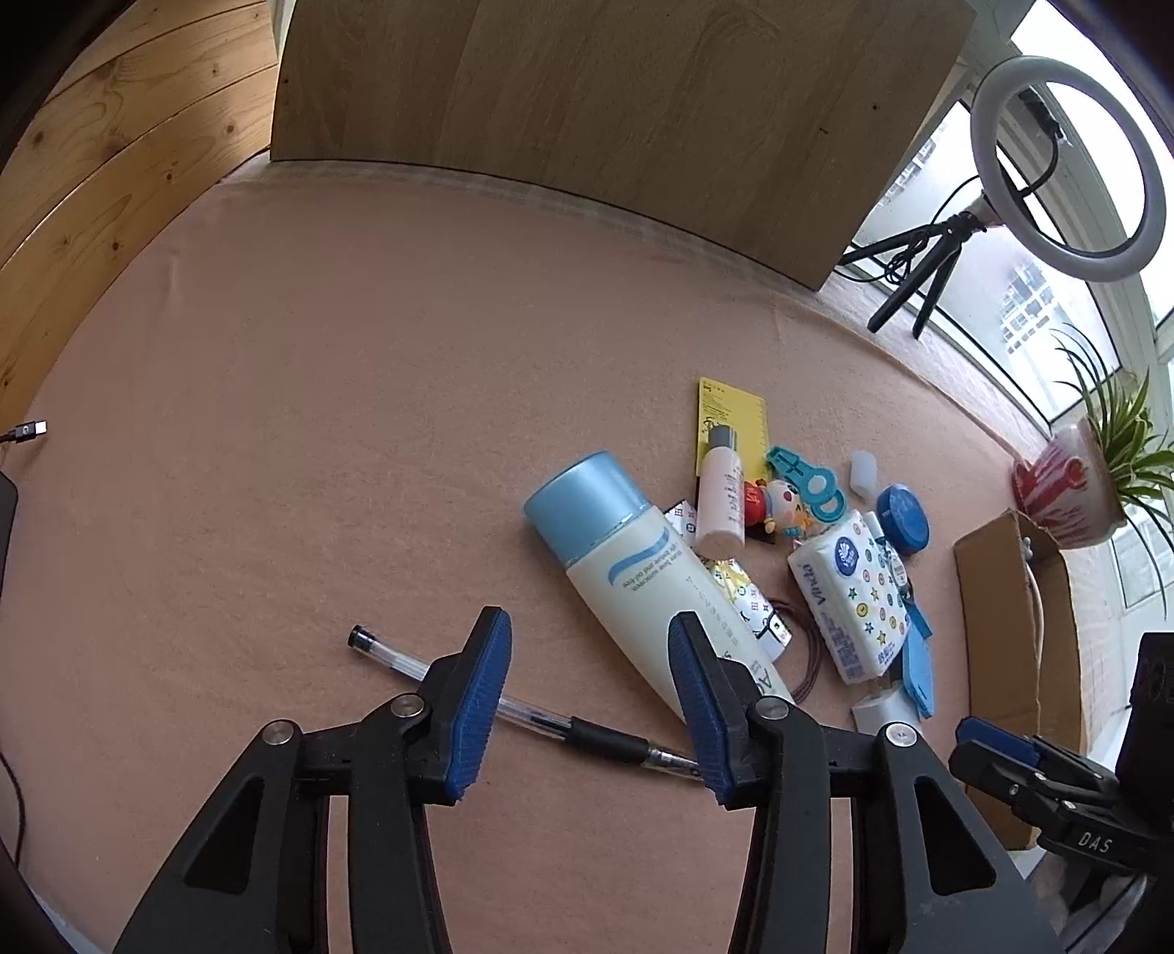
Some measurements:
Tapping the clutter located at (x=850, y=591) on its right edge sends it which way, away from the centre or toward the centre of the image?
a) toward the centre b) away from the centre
a) toward the centre
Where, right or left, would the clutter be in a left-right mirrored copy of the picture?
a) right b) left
b) left
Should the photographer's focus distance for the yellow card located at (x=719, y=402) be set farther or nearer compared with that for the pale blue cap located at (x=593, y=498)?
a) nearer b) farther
b) farther
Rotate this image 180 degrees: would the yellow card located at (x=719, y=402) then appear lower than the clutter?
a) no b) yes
b) yes
